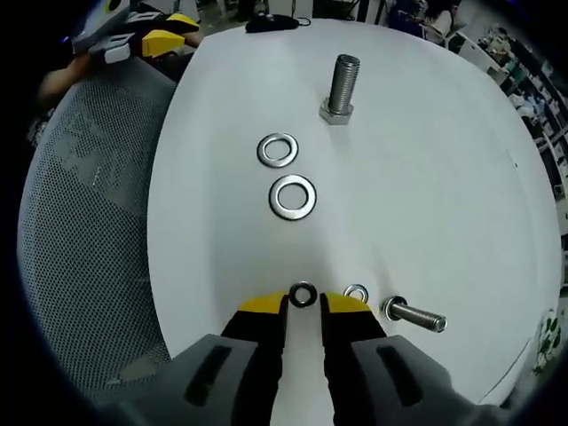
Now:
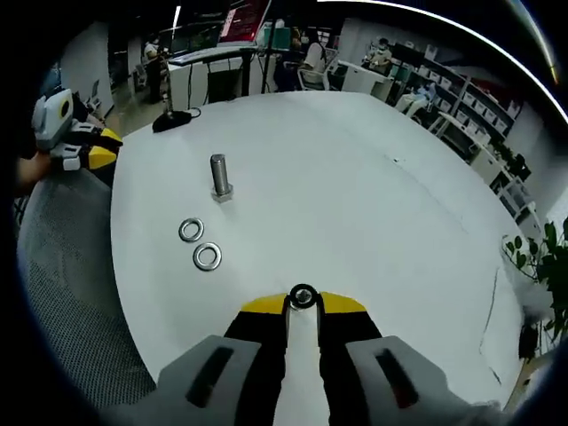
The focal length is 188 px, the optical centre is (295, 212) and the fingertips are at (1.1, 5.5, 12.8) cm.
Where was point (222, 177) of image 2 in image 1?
[345, 89]
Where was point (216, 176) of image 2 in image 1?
[338, 85]
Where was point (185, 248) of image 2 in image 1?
[262, 174]
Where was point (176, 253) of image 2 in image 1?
[246, 176]
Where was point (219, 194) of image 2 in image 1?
[333, 113]
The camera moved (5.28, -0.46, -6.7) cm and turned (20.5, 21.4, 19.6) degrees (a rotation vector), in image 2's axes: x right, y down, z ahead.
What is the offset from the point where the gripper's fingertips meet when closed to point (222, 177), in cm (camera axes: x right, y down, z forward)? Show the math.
In image 1: (345, 89)
Lens distortion: too large to triangulate
Estimated depth: about 22.4 cm
Right of the camera: about -9.3 cm
Down from the camera: about -4.5 cm
Offset = (right, down, depth) - fingertips = (-9.3, -4.5, 22.4) - (1.1, 5.5, 12.8) = (-10.4, -10.0, 9.6) cm
Would the fingertips close on that exact spot? no
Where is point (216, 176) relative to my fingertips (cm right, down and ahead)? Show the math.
In image 1: (338, 85)
Lens distortion: too large to triangulate
Estimated depth: about 21.9 cm
Right of the camera: about -9.9 cm
Down from the camera: about -4.5 cm
Offset = (right, down, depth) - fingertips = (-9.9, -4.5, 21.9) - (1.1, 5.5, 12.8) = (-11.0, -10.0, 9.1) cm
Would the fingertips close on that exact spot? no
